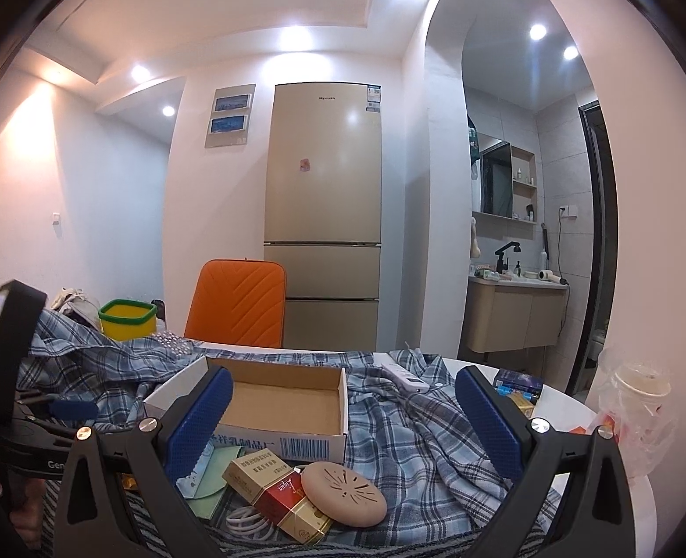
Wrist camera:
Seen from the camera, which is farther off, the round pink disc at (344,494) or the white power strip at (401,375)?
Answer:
white power strip
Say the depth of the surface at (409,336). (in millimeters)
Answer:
1506
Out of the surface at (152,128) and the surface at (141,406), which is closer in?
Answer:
surface at (141,406)
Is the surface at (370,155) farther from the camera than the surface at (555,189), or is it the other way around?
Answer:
surface at (555,189)
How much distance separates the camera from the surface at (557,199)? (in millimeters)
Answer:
1517
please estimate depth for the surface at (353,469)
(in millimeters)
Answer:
236
